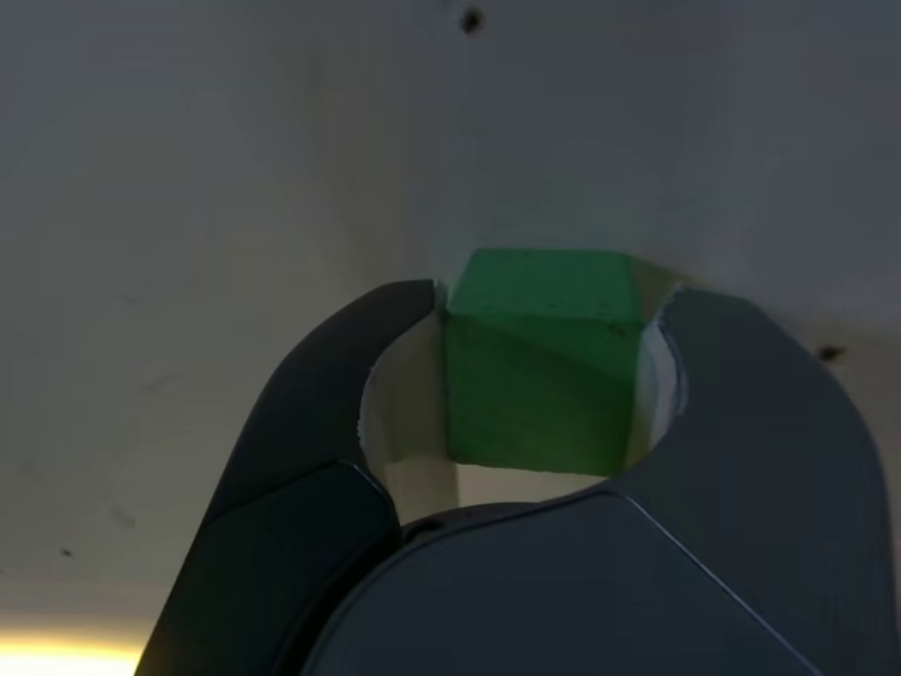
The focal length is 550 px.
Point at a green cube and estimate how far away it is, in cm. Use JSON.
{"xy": [542, 324], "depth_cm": 10.4}
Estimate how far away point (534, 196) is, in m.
0.13
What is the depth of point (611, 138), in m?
0.12
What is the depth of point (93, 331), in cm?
17.6
